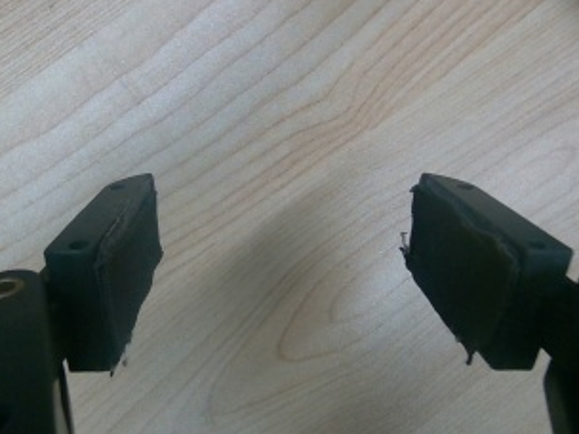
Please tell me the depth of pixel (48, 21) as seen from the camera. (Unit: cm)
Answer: 14.2 centimetres
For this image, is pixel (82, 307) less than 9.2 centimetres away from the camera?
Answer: yes
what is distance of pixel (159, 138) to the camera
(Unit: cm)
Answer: 14.3 centimetres
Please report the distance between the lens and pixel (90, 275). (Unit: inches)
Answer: 2.7 inches
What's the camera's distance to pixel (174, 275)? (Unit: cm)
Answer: 14.1 centimetres
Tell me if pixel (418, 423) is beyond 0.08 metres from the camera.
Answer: yes
